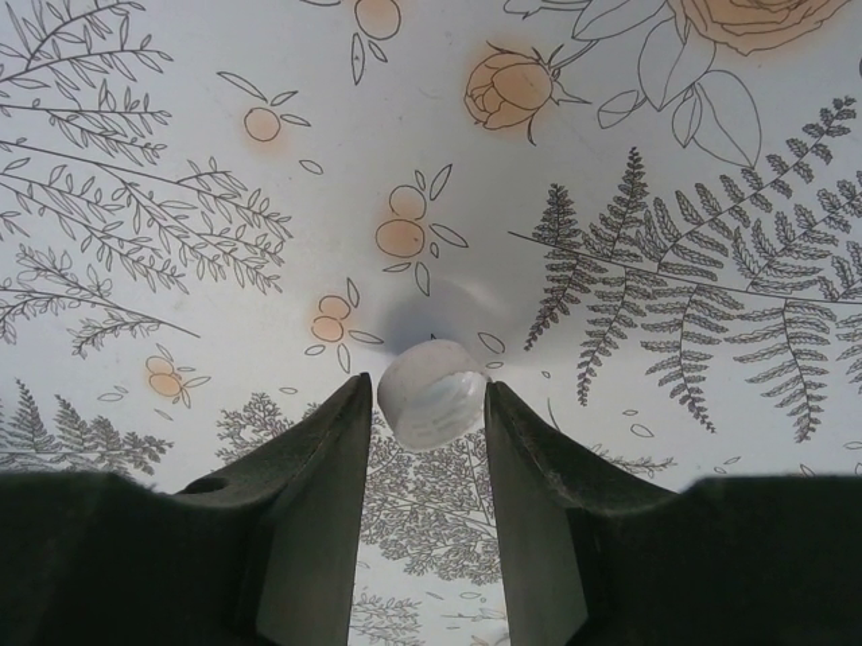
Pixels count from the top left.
Estimate the straight-line distance from the gripper tips to the white cap. 6 mm
